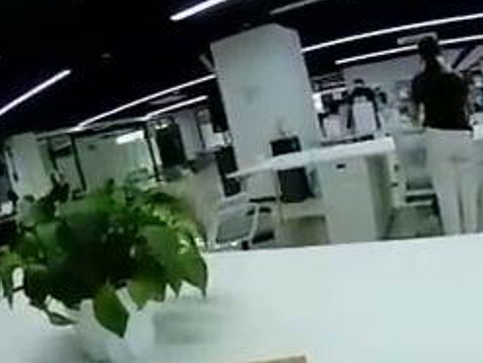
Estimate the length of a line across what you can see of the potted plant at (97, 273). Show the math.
Real size ≈ 27.4 cm
Opposite edges: (62, 325), (156, 187)
Apparent size = √((156 − 62)² + (325 − 187)²) = 167 px
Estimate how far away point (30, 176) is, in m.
5.159
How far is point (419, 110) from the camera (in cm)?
230.7
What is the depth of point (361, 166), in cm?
289.9
